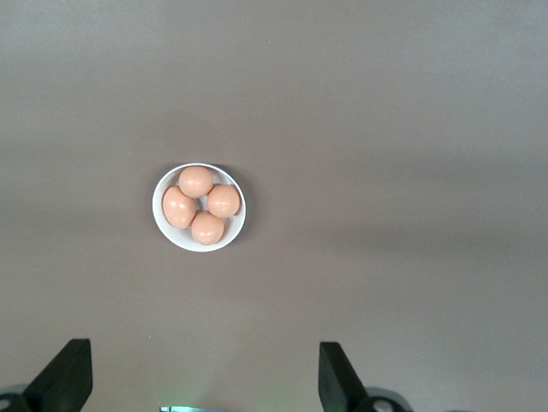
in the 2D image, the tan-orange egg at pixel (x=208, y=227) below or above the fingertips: above
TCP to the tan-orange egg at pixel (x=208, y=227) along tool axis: 33.1 cm
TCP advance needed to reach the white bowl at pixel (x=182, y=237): 35.7 cm
